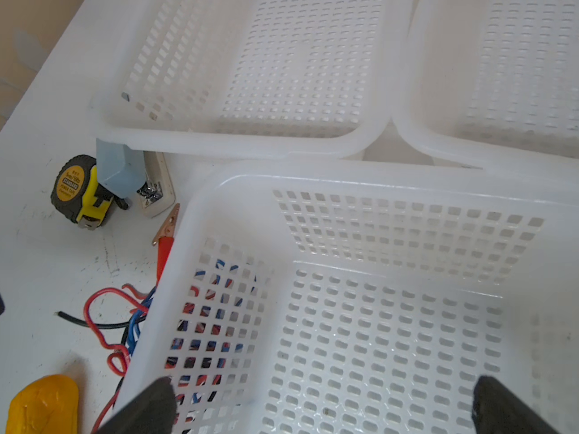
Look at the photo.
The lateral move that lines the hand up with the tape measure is 27 centimeters to the left.
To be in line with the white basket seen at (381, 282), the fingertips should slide 5 centimeters to the right.
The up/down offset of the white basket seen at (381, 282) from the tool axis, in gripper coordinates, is 7 centimeters down.
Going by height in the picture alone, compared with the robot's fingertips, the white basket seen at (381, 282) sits higher.
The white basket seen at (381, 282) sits 25 centimeters from the camera.
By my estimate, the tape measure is 33 centimeters from the camera.
